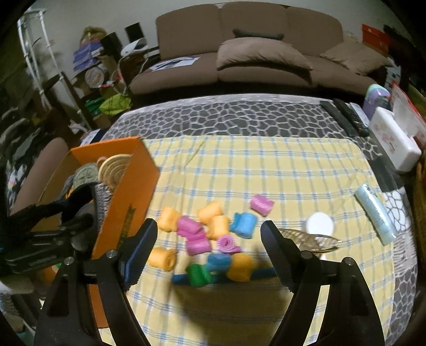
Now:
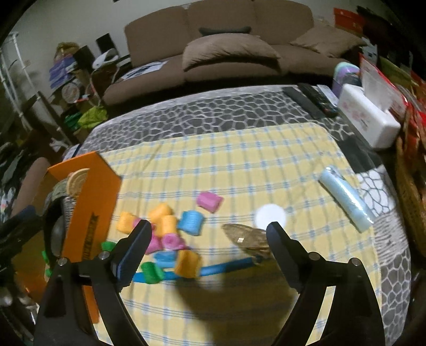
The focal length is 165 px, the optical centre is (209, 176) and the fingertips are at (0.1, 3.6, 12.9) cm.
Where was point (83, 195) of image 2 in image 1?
[122, 184]
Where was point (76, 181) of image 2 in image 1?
[110, 167]
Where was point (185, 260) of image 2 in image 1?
[239, 263]
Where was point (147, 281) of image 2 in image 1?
[191, 284]
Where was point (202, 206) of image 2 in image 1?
[255, 209]
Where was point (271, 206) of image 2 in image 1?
[321, 215]
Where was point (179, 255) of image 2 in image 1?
[233, 258]
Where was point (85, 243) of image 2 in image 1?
[120, 239]
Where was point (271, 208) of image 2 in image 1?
[321, 216]
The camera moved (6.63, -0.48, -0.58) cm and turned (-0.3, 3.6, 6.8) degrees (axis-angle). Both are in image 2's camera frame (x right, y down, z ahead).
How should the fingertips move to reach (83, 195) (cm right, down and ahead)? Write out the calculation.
Match in image 1: (122, 184)
Lens distortion: too large to triangulate
Estimated depth: about 19.1 cm
Right of the camera: about -18.7 cm
Down from the camera: about 2.8 cm
From the fingertips = (right, down, depth) - fingertips = (-18.7, 2.8, 19.1) - (0.1, 3.6, 12.9) = (-18.8, -0.8, 6.2) cm
Between the fingers? no
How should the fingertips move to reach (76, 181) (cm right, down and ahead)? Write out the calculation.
Match in image 1: (110, 167)
Lens distortion: too large to triangulate
Estimated depth: about 22.0 cm
Right of the camera: about -23.4 cm
Down from the camera: about 0.7 cm
From the fingertips = (right, down, depth) - fingertips = (-23.4, 0.7, 22.0) - (0.1, 3.6, 12.9) = (-23.5, -2.9, 9.1) cm
Between the fingers? no
